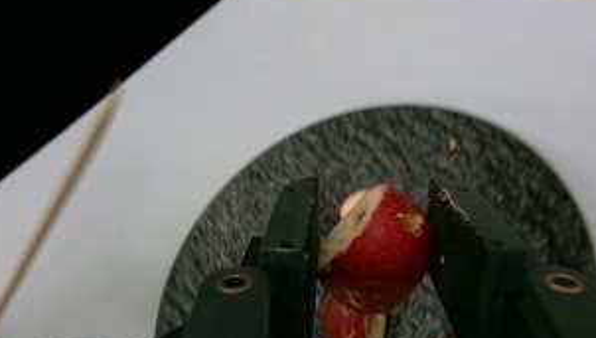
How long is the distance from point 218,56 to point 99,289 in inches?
10.03

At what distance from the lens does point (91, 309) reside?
29.5 cm

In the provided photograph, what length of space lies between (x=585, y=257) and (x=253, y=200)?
17.6 centimetres

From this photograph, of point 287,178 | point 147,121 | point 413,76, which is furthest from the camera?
point 147,121

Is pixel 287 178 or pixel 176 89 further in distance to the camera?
pixel 176 89

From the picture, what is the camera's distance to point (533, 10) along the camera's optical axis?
285mm

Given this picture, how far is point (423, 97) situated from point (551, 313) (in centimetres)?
23.8

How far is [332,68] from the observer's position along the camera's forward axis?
0.350 metres

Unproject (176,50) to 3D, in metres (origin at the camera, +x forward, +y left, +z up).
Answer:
(0.513, 0.139, 0.137)

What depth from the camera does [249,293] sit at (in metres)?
0.066

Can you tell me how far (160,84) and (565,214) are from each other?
0.413 metres

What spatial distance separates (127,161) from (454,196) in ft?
1.184

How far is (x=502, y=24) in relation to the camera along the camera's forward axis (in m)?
0.290

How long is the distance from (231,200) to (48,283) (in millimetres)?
173

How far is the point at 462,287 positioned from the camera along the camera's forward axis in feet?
0.256

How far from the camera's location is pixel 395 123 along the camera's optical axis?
247mm

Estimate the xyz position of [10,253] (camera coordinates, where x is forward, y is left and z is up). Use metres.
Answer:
(0.384, 0.240, -0.072)

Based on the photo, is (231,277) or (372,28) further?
(372,28)

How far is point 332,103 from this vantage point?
320 mm

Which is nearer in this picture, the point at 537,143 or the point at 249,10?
the point at 537,143

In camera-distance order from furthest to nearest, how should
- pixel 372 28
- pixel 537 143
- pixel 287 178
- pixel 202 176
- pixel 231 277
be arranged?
1. pixel 372 28
2. pixel 202 176
3. pixel 287 178
4. pixel 537 143
5. pixel 231 277

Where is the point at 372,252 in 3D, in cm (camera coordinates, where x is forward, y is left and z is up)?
(8.9, -1.6, -1.7)

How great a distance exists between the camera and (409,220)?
0.092 metres
